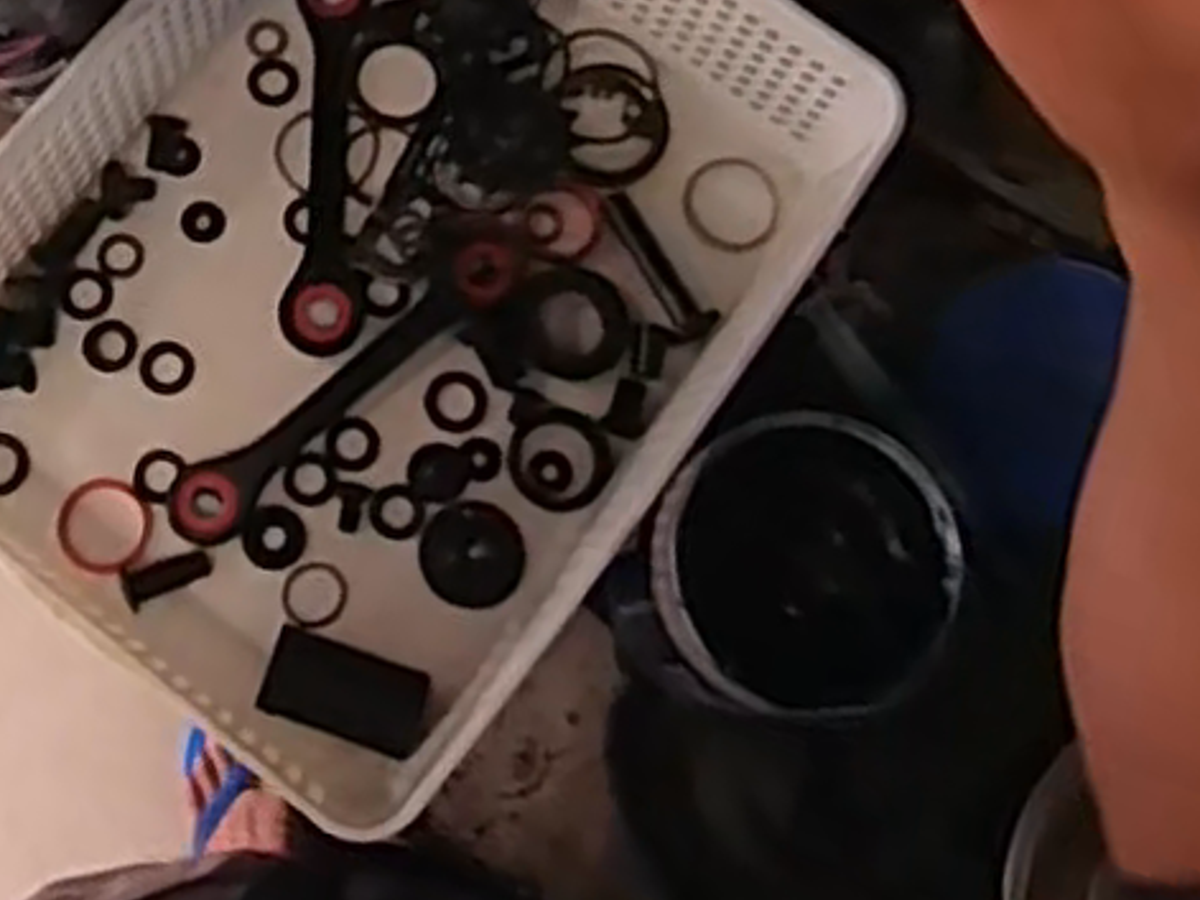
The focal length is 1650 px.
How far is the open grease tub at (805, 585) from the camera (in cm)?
58.5
